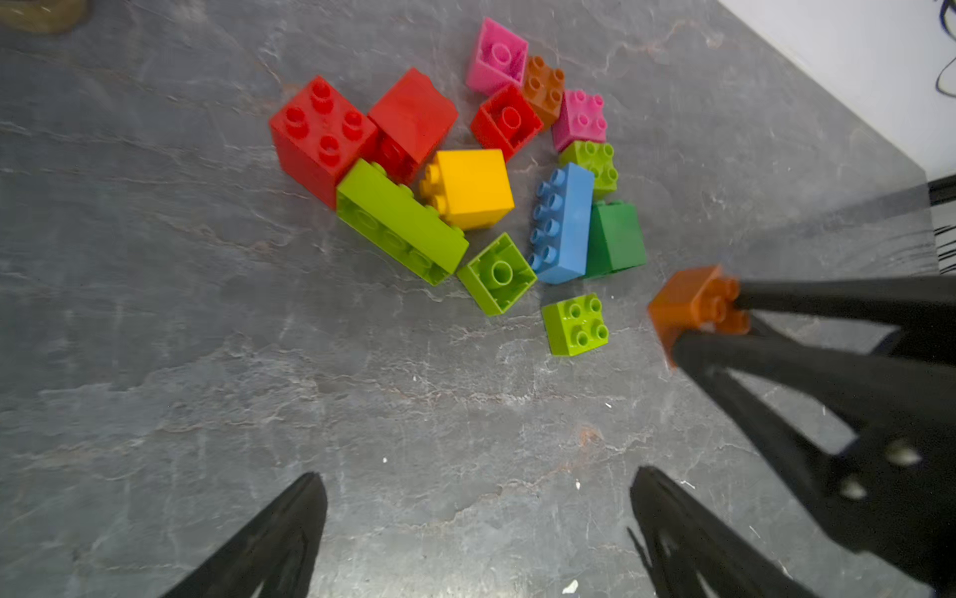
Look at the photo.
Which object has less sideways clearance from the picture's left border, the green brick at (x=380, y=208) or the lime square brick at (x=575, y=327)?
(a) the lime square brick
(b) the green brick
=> b
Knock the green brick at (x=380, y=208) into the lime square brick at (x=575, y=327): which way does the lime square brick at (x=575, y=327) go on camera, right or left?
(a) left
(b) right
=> b
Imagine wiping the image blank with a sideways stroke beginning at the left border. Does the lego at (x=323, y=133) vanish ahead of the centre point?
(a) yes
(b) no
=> a
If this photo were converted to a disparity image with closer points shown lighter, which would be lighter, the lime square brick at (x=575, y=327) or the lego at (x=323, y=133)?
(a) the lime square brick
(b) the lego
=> b
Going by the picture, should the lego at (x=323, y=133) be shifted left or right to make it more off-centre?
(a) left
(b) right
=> a
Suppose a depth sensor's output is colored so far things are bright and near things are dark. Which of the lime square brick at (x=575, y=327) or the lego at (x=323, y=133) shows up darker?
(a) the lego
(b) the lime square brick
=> a
